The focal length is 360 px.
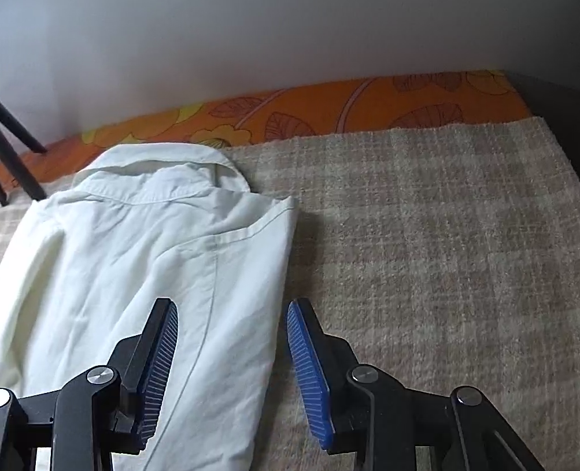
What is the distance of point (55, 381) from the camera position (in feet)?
0.561

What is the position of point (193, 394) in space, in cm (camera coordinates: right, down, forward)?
(-4.6, 8.1, 16.2)

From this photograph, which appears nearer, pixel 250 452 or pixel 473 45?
pixel 250 452

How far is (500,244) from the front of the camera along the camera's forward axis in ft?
0.585

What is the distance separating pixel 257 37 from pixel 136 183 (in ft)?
0.536

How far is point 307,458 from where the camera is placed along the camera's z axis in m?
0.139

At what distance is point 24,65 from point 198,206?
282 mm

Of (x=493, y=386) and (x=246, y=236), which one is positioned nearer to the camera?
(x=493, y=386)

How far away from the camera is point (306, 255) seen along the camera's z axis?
0.200 m

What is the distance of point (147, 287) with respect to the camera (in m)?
0.200

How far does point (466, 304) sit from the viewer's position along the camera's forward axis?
0.165 m

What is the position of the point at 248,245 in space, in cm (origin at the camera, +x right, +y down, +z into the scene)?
(-2.4, 0.6, 20.6)

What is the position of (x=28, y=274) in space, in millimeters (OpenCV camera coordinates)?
(-189, 32, 208)

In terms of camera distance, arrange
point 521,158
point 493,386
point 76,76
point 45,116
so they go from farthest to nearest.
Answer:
point 45,116
point 76,76
point 521,158
point 493,386

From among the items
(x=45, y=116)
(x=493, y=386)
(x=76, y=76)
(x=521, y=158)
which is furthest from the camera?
(x=45, y=116)

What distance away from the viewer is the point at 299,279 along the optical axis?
0.192m

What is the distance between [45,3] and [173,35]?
137mm

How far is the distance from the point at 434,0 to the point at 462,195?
168mm

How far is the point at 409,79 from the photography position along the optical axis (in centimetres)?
28.3

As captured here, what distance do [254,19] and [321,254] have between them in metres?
0.207

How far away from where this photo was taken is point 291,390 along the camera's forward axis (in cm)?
15.9

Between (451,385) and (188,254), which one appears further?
(188,254)

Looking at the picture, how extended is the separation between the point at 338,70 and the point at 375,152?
113 mm
